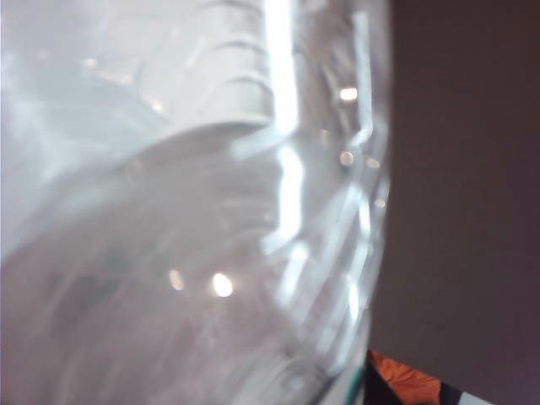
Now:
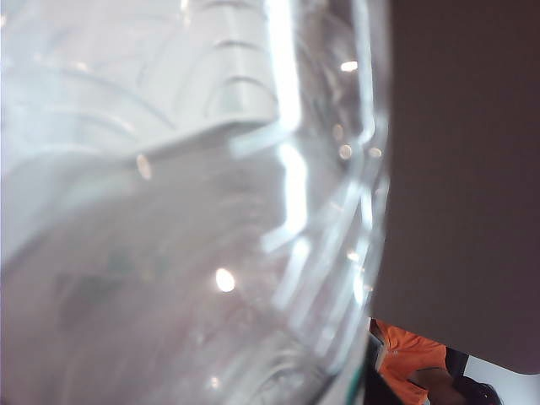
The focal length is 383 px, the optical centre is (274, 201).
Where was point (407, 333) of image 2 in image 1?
[402, 366]
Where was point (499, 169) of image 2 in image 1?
[496, 212]
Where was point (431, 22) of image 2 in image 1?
[435, 74]
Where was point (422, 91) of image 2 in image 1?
[425, 136]
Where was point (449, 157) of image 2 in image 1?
[448, 198]
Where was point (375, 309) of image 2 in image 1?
[372, 340]
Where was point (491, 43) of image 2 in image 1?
[490, 97]
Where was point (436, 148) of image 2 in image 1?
[437, 190]
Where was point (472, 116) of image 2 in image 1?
[471, 162]
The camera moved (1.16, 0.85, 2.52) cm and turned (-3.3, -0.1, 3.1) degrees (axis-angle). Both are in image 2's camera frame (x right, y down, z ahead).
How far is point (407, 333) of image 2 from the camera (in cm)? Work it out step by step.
Match in image 1: (402, 366)
Lens distortion: small
Corrected for the turn = (402, 366) rotated by (3.3, 0.1, -3.1) degrees = (408, 334)
Disparity in x = 408 - 407 = 1 px, too small to triangulate
Depth by eye ≈ 156.4 cm
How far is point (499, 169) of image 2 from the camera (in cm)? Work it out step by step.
Match in image 1: (496, 212)
Lens distortion: small
Corrected for the turn = (496, 212) rotated by (3.3, 0.1, -3.1) degrees = (497, 178)
Disparity in y = 178 - 169 = 9 px, too small to triangulate
Depth by eye ≈ 41.9 cm
